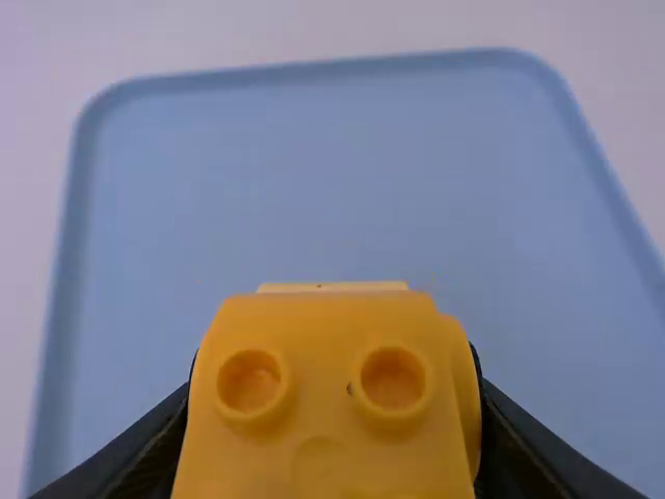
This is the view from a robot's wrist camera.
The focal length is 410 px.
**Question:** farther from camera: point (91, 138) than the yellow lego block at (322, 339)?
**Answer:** Yes

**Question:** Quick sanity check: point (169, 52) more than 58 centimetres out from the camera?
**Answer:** No

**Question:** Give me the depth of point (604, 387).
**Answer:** I'd estimate 17.1 centimetres.

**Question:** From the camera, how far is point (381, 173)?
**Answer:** 21.5 centimetres.

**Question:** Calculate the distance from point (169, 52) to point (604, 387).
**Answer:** Close to 29.5 centimetres.

